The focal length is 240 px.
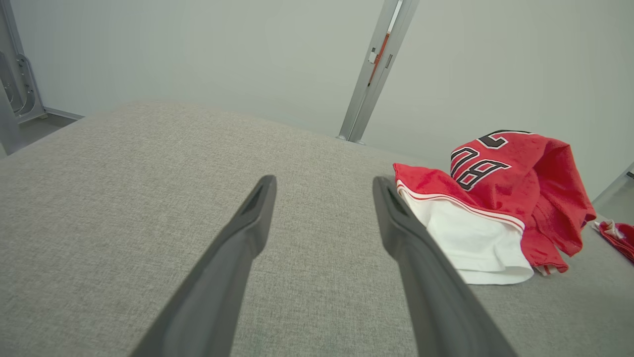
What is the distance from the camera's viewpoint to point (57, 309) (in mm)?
137

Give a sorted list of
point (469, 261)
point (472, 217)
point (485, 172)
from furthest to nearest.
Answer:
point (485, 172) > point (472, 217) > point (469, 261)

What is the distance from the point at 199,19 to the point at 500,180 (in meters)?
0.735

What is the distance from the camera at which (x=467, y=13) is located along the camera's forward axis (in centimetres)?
57.8

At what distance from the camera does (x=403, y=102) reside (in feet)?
2.306

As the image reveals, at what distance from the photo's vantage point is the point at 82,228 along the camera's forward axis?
0.594 feet

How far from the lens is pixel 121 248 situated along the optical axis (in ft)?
0.580

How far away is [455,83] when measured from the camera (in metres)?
0.668

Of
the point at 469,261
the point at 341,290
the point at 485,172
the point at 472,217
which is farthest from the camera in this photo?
the point at 485,172

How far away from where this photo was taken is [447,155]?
0.788m

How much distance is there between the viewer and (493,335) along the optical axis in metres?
0.050

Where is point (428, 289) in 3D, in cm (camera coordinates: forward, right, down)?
(6.0, 2.8, 3.0)

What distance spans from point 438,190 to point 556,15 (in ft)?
2.165

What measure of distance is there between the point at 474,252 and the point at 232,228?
0.871 feet

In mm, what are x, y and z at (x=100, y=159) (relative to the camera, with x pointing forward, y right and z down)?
(247, -228, -12)

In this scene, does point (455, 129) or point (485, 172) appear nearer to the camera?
point (485, 172)

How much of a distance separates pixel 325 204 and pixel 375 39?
0.532 meters

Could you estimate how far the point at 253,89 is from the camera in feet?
2.295

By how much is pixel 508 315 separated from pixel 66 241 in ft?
1.230

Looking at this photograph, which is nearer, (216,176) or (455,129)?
(216,176)

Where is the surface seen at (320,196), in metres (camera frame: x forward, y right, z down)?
(0.277, 0.004, 0.030)

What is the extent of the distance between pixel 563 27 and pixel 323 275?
0.863 meters
